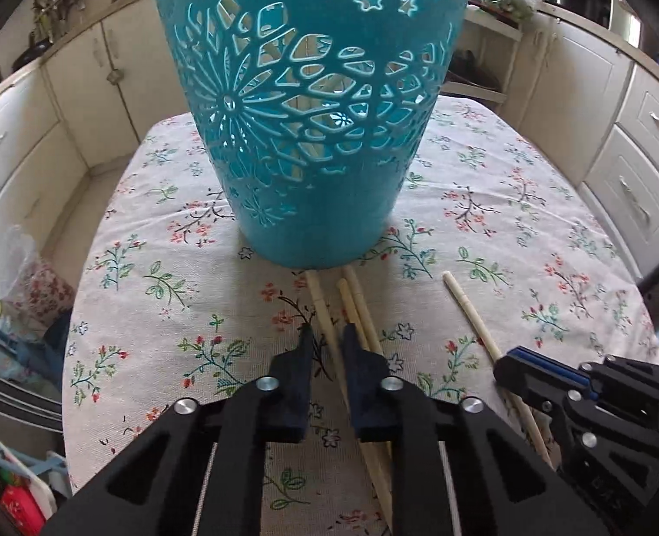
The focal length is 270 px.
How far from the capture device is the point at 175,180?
0.651 ft

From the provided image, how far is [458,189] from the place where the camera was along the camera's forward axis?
200 mm

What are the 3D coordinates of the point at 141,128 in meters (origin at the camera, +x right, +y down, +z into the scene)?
(-0.808, -0.600, 0.822)

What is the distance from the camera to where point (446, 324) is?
13.6 cm

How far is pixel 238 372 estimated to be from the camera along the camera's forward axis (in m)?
0.120

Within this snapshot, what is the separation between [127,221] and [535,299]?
0.313 meters

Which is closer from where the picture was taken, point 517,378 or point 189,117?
point 517,378

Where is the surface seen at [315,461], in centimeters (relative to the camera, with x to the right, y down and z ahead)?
(-0.6, 8.7, 9.7)

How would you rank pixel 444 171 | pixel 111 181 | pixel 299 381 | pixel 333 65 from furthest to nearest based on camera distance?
pixel 111 181, pixel 444 171, pixel 299 381, pixel 333 65

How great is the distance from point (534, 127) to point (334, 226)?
38.73 inches

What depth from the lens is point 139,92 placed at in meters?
0.685

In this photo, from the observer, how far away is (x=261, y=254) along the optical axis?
0.157m

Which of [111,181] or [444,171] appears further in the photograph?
[111,181]

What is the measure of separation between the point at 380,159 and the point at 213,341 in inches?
4.63

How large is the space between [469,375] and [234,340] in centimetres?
12.5

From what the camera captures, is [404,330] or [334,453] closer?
[334,453]

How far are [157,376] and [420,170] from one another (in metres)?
0.244

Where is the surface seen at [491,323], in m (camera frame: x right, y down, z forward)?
(0.096, 0.033, 0.135)

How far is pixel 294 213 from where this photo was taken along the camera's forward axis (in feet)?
0.370

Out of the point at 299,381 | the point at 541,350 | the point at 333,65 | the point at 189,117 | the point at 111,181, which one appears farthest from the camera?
the point at 111,181

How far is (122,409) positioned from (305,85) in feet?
0.560

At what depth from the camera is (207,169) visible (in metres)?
0.205

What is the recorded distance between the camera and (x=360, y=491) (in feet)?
0.289
